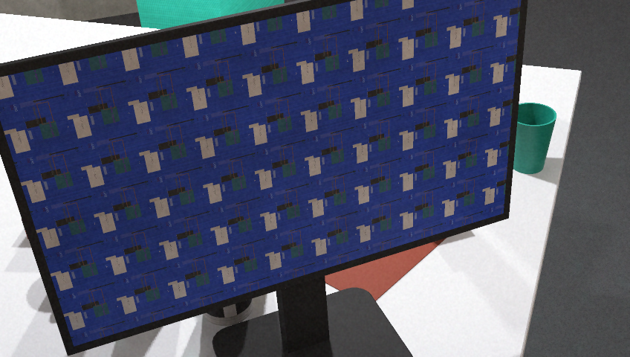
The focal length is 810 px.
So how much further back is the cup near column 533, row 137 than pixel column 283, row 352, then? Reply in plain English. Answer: Something like 25.3cm.
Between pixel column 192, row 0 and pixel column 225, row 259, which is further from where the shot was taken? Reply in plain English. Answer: Looks like pixel column 192, row 0.
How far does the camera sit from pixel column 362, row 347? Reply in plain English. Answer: Around 100.7cm.
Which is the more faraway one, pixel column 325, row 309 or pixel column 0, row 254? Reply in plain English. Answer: Looks like pixel column 0, row 254.
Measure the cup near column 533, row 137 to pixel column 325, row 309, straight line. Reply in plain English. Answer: They're about 47.8cm apart.
